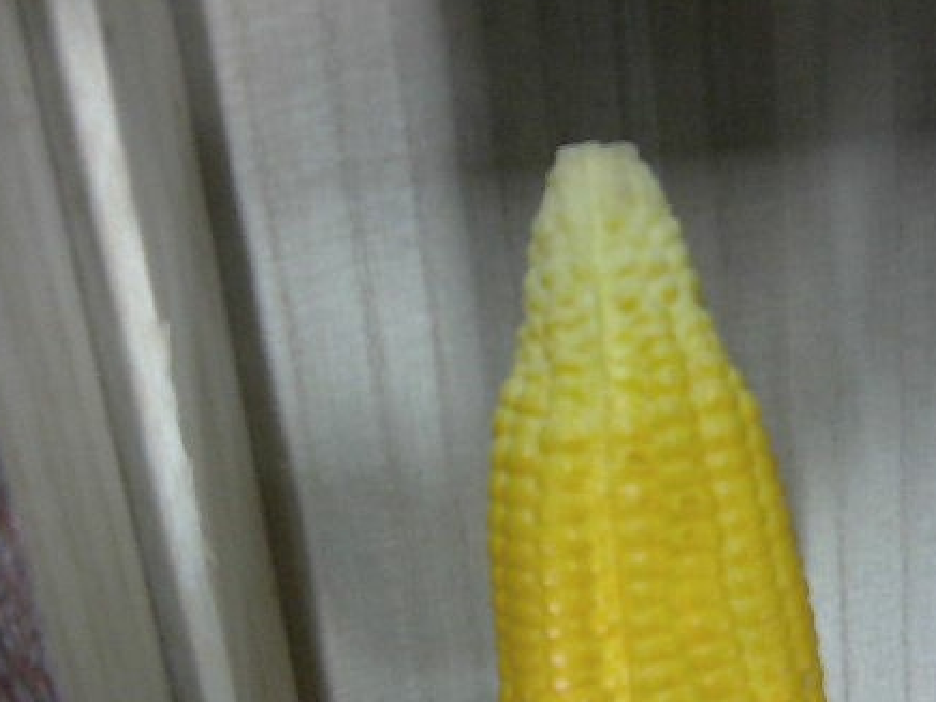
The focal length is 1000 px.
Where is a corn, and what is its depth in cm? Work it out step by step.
Pixel: (660, 660)
Endpoints: (492, 578), (796, 552)
Size in the image = sqrt((796 - 492)^2 + (578 - 552)^2) = 305 px
Real size: about 4.3 cm
Depth = focal length * real size / size in the image = 1000 * 4.3 / 305 = 14.1 cm
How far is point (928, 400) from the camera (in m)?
0.192
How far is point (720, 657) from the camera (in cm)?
13.3
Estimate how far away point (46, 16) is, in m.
0.121
